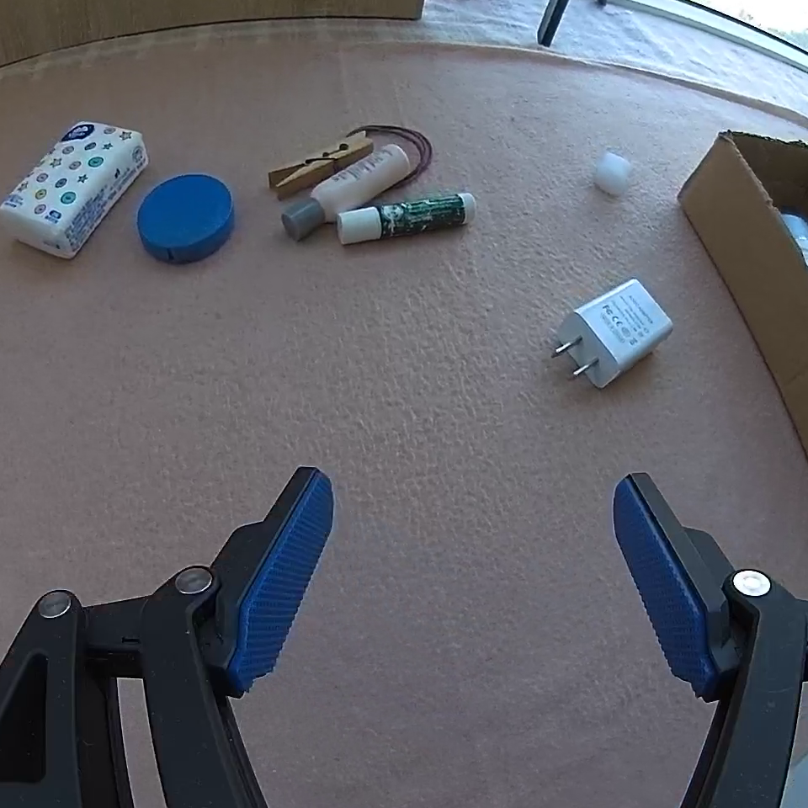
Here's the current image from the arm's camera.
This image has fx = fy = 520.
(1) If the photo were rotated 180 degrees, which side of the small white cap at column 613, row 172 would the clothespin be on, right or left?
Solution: right
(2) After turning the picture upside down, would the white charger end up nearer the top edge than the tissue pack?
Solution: yes
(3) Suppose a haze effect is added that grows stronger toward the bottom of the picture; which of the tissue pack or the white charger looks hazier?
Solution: the white charger
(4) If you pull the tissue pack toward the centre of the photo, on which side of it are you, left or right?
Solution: right
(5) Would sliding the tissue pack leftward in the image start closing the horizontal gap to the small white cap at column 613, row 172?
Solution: no
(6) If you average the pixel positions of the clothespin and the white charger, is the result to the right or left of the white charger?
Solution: left
